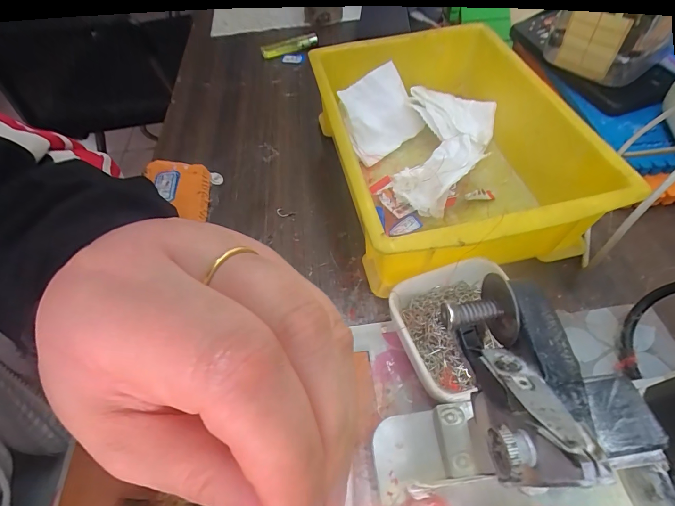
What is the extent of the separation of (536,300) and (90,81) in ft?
3.31

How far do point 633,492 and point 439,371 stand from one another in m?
0.10

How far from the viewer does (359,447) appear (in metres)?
0.21

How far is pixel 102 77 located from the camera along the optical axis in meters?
0.78

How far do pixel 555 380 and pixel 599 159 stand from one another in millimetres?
214

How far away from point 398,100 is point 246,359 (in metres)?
0.34

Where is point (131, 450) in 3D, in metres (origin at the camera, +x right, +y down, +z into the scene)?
(-0.054, 0.052, 0.093)

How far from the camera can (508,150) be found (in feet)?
1.09

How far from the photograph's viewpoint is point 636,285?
0.26 meters

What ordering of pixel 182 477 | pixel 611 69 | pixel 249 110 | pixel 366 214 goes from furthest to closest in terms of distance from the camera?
pixel 249 110 → pixel 611 69 → pixel 366 214 → pixel 182 477

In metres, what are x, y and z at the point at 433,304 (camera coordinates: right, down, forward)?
(0.067, 0.036, 0.245)

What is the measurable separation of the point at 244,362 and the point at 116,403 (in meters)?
0.06

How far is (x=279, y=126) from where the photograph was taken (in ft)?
1.55

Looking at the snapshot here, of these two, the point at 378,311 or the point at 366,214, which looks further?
the point at 378,311

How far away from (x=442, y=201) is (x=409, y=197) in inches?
1.12

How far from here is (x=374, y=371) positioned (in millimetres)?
235

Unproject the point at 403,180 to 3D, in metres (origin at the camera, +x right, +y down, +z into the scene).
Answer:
(0.056, -0.062, 0.301)

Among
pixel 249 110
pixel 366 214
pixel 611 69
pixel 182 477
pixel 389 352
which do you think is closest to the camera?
pixel 182 477

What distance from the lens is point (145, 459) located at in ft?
0.30

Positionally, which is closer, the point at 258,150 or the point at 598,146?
the point at 598,146

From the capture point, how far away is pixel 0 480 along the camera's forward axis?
7.42 inches

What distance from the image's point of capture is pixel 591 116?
336mm

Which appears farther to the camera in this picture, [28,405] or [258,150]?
[258,150]
